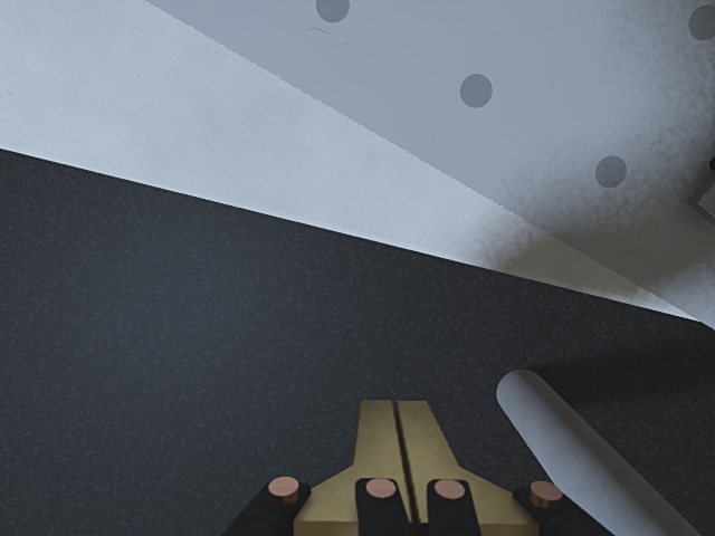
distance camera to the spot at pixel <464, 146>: 12.6 centimetres
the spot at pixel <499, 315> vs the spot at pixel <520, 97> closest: The spot at pixel <520, 97>
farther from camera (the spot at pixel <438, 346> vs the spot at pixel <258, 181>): The spot at pixel <438, 346>
